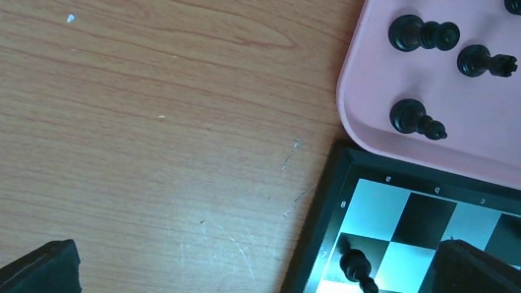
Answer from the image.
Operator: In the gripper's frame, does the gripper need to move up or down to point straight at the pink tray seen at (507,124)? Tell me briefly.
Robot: Shift down.
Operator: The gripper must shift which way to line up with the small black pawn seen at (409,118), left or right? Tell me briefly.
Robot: Easy: right.
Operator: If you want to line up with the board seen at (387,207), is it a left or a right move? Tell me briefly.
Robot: Right, no doubt.
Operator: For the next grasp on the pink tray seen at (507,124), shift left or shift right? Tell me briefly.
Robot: Going by the photo, right.
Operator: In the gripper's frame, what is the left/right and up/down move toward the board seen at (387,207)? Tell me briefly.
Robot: Move the gripper 73 millimetres right and 60 millimetres down.
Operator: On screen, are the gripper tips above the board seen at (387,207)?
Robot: No.
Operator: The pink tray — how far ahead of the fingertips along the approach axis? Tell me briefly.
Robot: Approximately 135 millimetres.
